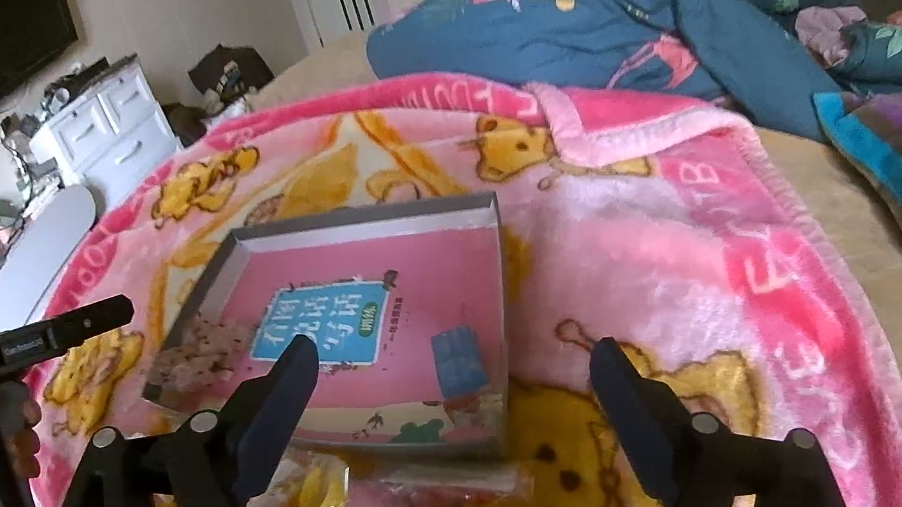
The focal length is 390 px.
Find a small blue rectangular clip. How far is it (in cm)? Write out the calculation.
Position in the image: (461, 353)
Endpoints: (435, 370), (482, 357)
Size in the image = sqrt((482 - 435)^2 + (370 - 357)^2) = 49 px
Physical size: about 3.1 cm
Distance = focal length * physical size / size in the image = 390 * 3.1 / 49 = 24.7 cm
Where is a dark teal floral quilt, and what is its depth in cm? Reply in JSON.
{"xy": [585, 12], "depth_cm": 45.2}
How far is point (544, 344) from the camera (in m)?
0.27
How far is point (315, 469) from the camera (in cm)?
19.4
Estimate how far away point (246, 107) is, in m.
0.95
